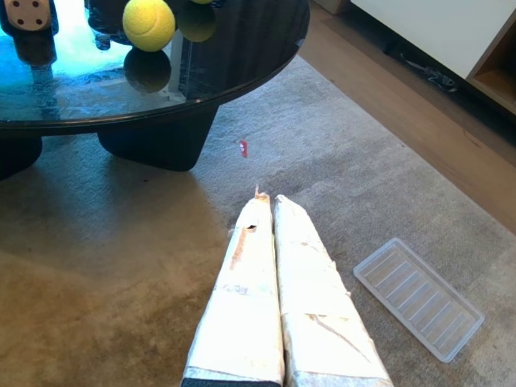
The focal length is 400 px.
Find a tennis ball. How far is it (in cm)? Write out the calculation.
Pixel: (149, 23)
Edges: (123, 25), (175, 25)
Size in pixels = 175 - 123 = 52 px
True size ≈ 6.5 cm
Depth = focal length × true size / size in pixels = 400 × 6.5 / 52 = 50.0 cm
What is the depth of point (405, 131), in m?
1.338
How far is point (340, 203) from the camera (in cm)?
105.7
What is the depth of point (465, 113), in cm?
149.4
